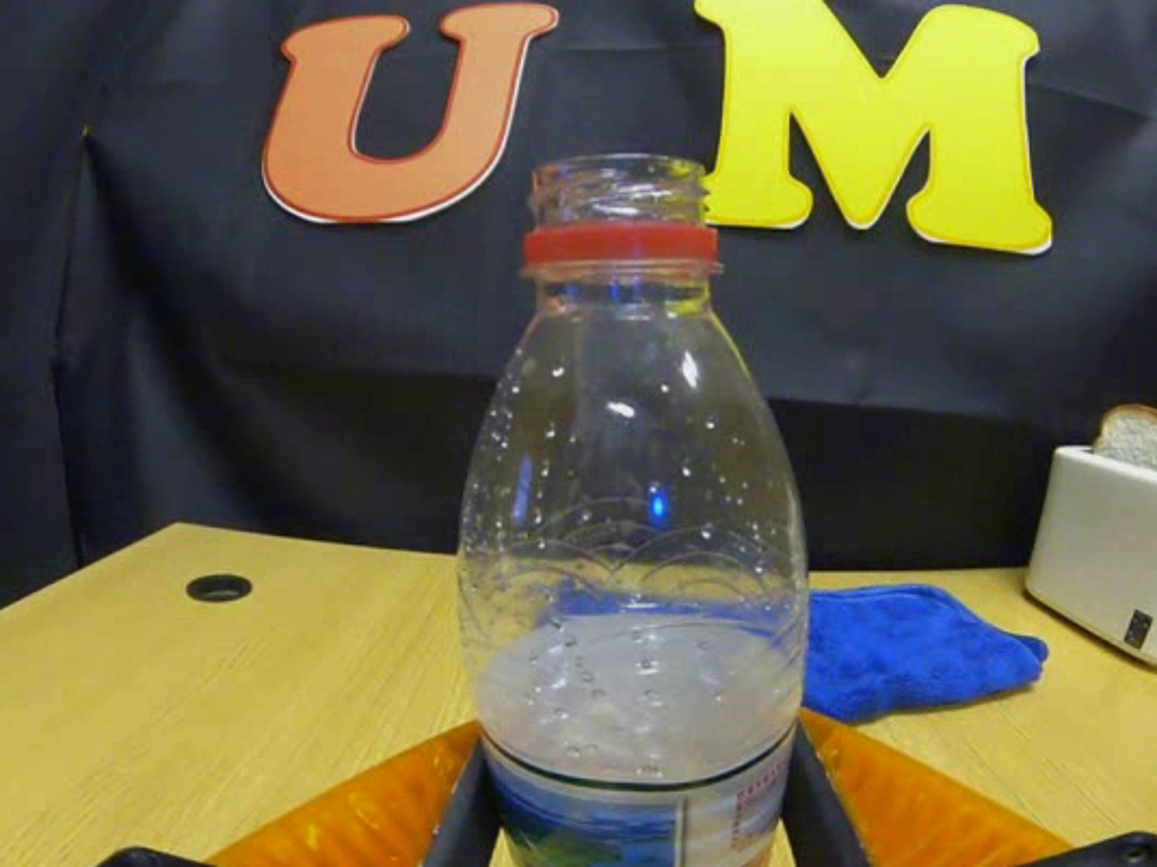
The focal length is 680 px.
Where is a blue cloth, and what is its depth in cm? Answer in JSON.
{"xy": [905, 654], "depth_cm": 37.1}
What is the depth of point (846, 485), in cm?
56.4
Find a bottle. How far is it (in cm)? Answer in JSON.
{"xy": [626, 513], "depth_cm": 8.8}
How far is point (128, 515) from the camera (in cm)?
57.3
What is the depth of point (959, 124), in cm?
50.4
